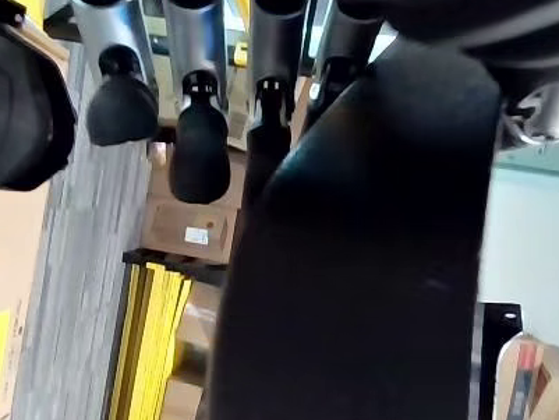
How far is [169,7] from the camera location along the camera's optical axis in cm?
10.7

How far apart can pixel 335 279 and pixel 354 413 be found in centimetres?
2.0

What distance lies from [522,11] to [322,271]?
0.042 m

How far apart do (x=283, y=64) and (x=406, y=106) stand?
4.7cm

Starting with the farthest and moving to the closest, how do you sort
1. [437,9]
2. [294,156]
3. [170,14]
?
[170,14]
[294,156]
[437,9]

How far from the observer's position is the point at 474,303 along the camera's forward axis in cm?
6.3

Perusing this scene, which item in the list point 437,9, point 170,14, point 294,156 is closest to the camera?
point 437,9

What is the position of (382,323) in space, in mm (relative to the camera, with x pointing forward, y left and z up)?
(65, -15, -17)

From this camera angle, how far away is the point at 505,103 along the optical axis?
7.9cm

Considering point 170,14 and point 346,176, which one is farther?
point 170,14

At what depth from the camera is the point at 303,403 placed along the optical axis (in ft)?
0.225

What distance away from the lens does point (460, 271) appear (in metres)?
0.065

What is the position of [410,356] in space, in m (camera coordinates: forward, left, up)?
(0.064, -0.018, -0.021)

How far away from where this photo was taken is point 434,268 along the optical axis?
0.065 m

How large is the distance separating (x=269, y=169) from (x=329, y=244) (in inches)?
1.65

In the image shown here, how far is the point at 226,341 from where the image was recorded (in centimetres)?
7.8

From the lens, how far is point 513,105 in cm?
8.1

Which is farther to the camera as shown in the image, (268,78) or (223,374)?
(268,78)

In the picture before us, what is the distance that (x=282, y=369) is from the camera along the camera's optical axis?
0.071 m

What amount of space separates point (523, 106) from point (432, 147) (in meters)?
0.020

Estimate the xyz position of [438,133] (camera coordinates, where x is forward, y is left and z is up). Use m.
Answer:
(0.078, -0.027, 0.013)

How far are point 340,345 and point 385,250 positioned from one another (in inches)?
0.63

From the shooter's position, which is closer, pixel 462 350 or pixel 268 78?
pixel 462 350
